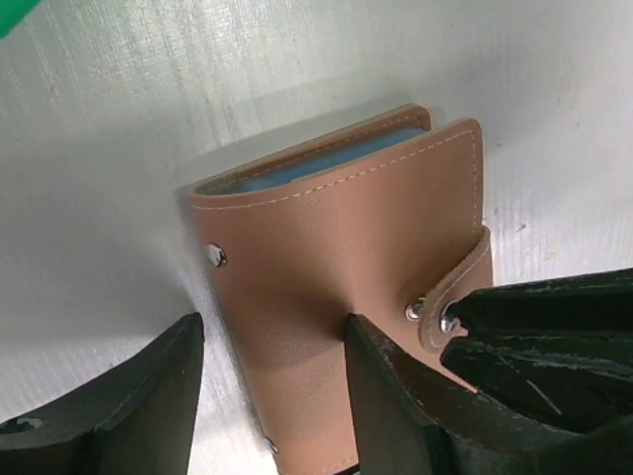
estimated depth of the spot at (39, 36) - 10.6 cm
nearer item, the spot at (617, 73) vs the spot at (170, 282) - the spot at (170, 282)
distance camera to the spot at (366, 117) - 14.9 cm
real distance the spot at (170, 282) to the spot at (39, 36) - 6.6 cm
the spot at (79, 112) distance to camera - 11.4 cm
the spot at (266, 148) depth (from camera) - 13.8 cm
